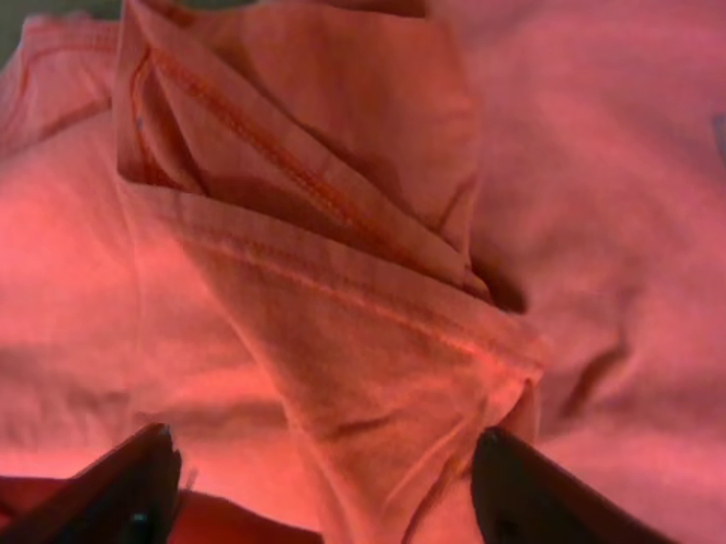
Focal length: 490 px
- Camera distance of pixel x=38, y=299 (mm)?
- 196 millimeters
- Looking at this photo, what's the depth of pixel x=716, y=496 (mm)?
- 168 millimeters
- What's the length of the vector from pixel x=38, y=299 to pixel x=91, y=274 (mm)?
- 30 millimeters
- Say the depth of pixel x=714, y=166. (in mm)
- 164 millimeters
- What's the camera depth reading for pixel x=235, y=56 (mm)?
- 176 millimeters
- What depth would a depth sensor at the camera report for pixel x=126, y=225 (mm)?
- 181 millimeters
